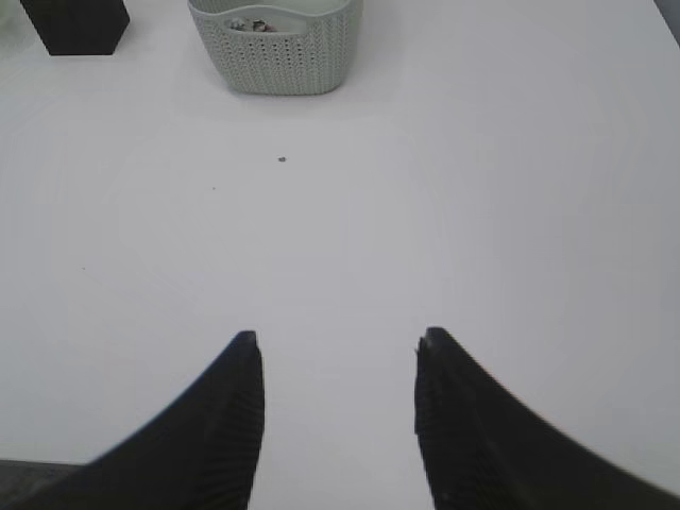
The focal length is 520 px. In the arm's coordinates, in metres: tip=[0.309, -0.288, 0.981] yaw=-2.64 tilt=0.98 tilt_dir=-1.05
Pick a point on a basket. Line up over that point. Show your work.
Basket: at (278, 44)
Spot straight below the gripper: (345, 472)
Offset right in the picture ≈ -0.048 m
Offset up in the picture ≈ 0.338 m
Picture right, in the arm's axes = (cos(yaw), sin(yaw)) = (cos(-2.64), sin(-2.64)) = (-0.877, -0.481)
Picture up, in the arm's axes = (-sin(yaw), cos(yaw)) = (0.481, -0.877)
Move = offset right · picture right + offset up · picture up = -0.048 · (-0.877, -0.481) + 0.338 · (0.481, -0.877) = (0.205, -0.273) m
New position = tip + move = (0.309, -0.288) + (0.205, -0.273) = (0.514, -0.561) m
Distance to move = √(0.205² + (-0.273)²) = 0.341 m
Lined up to begin with (within 0.02 m)? 0.341 ≥ 0.02, so no
